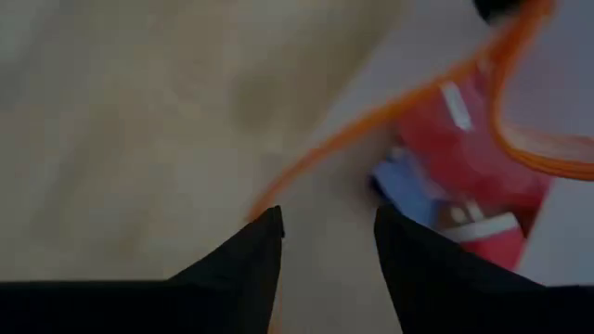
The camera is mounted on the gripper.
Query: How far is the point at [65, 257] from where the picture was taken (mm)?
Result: 126 mm
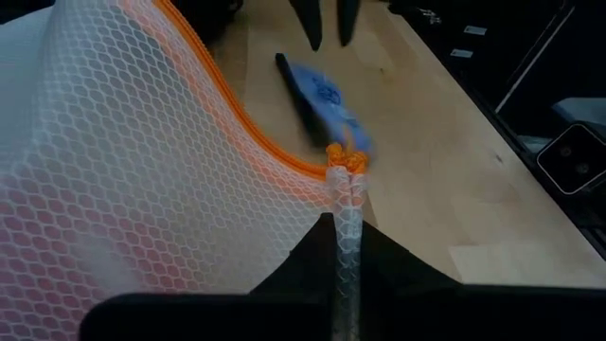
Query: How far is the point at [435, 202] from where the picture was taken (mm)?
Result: 220 mm
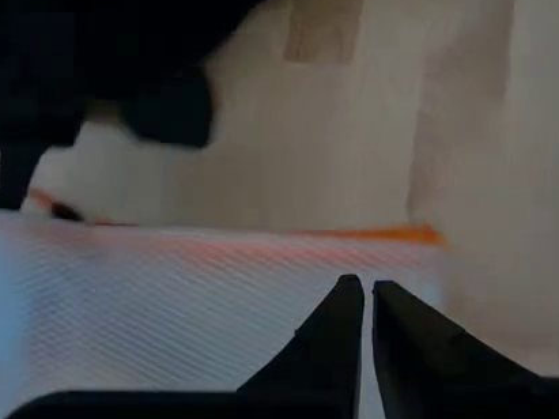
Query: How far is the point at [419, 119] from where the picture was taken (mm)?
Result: 239 mm
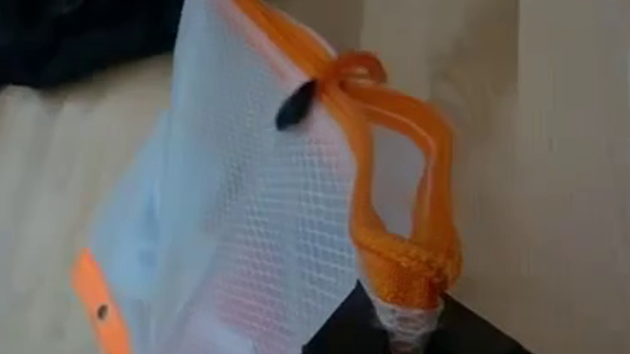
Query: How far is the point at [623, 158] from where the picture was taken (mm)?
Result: 208 mm
